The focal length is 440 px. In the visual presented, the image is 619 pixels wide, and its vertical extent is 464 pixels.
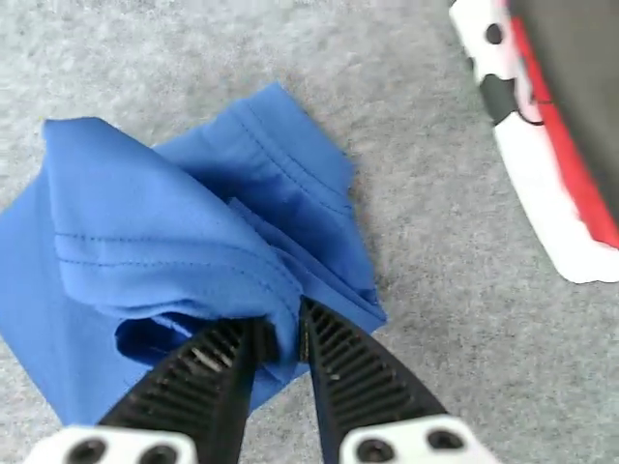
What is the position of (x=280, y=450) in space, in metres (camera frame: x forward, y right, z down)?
(0.224, -0.009, 0.113)

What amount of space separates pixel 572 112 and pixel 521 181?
0.043 meters

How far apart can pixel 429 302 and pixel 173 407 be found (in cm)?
16.4

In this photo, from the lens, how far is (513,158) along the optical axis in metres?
0.206

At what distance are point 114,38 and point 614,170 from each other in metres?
0.218

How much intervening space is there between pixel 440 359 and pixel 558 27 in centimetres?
15.7

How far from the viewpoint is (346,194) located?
0.683 feet

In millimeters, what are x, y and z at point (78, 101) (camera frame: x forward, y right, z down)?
(207, -103, -59)

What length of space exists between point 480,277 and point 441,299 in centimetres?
2.2

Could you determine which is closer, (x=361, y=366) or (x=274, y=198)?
(x=361, y=366)

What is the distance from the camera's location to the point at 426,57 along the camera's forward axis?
212 mm

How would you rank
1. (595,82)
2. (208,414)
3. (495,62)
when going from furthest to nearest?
(495,62) > (595,82) > (208,414)

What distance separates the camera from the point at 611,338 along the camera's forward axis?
0.745ft

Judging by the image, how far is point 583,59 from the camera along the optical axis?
17.0cm

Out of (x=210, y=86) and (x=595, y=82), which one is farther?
(x=210, y=86)

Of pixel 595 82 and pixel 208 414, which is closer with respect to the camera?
pixel 208 414

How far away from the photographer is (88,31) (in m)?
0.205

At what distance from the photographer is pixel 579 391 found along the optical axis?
0.228 m

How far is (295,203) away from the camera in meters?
0.198

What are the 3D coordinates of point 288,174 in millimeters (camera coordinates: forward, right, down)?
(199, -4, -24)

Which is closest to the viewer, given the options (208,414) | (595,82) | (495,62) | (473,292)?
(208,414)

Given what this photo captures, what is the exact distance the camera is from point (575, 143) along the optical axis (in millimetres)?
175

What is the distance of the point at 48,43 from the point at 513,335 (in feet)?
0.871
